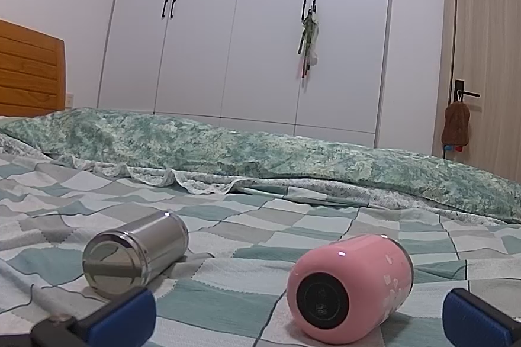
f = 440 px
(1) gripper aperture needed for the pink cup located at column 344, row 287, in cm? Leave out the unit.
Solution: 7.8
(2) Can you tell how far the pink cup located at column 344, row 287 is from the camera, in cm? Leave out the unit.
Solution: 32.3
